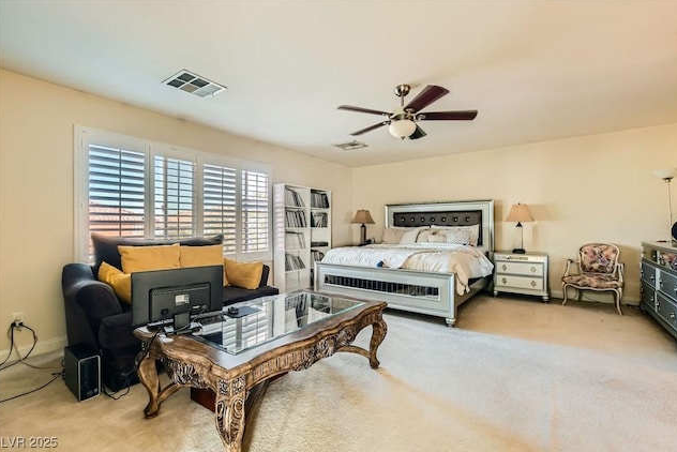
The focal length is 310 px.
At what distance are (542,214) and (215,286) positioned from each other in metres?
4.97

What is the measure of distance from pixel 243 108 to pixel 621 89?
3.78m

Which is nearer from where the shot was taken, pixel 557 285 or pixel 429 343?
pixel 429 343

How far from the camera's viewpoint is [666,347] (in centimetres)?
288

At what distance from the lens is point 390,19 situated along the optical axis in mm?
1995

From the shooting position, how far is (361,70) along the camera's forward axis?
262 centimetres

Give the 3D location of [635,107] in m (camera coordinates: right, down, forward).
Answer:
(3.29, -1.31, 3.46)

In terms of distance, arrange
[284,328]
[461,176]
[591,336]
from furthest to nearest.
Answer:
1. [461,176]
2. [591,336]
3. [284,328]

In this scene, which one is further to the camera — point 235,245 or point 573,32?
point 235,245

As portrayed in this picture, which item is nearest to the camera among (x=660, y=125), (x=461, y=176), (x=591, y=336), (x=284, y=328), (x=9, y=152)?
(x=284, y=328)

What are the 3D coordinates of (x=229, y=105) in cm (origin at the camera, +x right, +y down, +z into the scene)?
(-117, -130, 338)

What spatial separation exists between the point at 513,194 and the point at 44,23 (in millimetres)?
5743

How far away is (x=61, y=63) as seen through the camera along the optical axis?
8.30 feet

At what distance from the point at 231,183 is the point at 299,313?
9.07 feet

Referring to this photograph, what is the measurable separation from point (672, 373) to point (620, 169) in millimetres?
3088

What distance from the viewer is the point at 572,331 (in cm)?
334

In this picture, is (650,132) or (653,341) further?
(650,132)

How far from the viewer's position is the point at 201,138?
411 cm

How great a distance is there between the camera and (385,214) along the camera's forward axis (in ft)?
21.1

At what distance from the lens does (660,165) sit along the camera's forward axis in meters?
4.17

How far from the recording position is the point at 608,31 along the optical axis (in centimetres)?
211

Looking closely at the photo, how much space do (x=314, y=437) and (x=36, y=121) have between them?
11.4 ft

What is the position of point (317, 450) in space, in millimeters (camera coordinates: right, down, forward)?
(-105, 1130, 1580)
